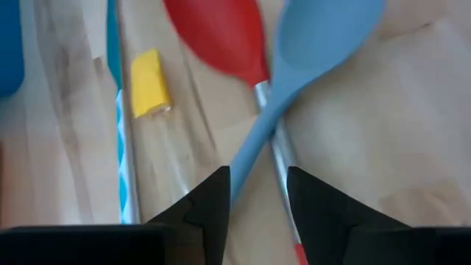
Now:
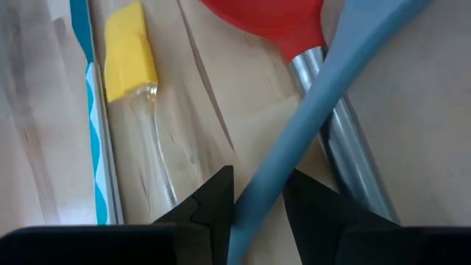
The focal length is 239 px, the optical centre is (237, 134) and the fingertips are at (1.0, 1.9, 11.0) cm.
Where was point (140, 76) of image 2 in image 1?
[157, 100]
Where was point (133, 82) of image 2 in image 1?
[153, 104]
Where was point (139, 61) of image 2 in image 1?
[157, 90]
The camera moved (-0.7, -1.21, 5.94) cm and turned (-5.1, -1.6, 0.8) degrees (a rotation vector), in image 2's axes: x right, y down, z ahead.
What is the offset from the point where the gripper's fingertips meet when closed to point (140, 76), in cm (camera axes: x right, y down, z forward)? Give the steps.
Same point in image 1: (157, 100)
Lens distortion: small
Without the rotation = (157, 100) rotated by (5.1, 1.6, -0.8) degrees = (162, 79)
Parallax in x = 162 - 140 = 22 px
Pixels from centre = 162 - 237 = -75 px
Depth = (focal length × move right - pixels from centre × move ahead) / parallax = (239 × (-0.7) - (-75) × 5.94) / 22 = (-167.3 - (-445.5)) / 22 = 278.2 / 22 = 12.6 cm
Right of the camera = (x - centre x) × depth / focal length = (140 - 237) × 12.6 / 239 = -5.1 cm
Down from the camera = (y - centre y) × depth / focal length = (76 - 134) × 12.6 / 239 = -3.1 cm
From the fingertips = (right, down, depth) - fingertips = (-5.1, -3.1, 12.6) - (1.0, 1.9, 11.0) = (-6.1, -5.0, 1.6) cm
Between the fingers? no
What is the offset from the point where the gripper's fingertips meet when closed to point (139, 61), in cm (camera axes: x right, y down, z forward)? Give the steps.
Same point in image 1: (157, 90)
Lens distortion: small
Without the rotation = (157, 90) rotated by (5.1, 1.6, -0.8) degrees = (162, 69)
Parallax in x = 162 - 139 = 23 px
Pixels from centre = 162 - 237 = -75 px
Depth = (focal length × move right - pixels from centre × move ahead) / parallax = (239 × (-0.7) - (-75) × 5.94) / 23 = (-167.3 - (-445.5)) / 23 = 278.2 / 23 = 12.1 cm
Right of the camera = (x - centre x) × depth / focal length = (139 - 237) × 12.1 / 239 = -5.0 cm
Down from the camera = (y - centre y) × depth / focal length = (61 - 134) × 12.1 / 239 = -3.7 cm
From the fingertips = (right, down, depth) - fingertips = (-5.0, -3.7, 12.1) - (1.0, 1.9, 11.0) = (-6.0, -5.6, 1.1) cm
Between the fingers? no
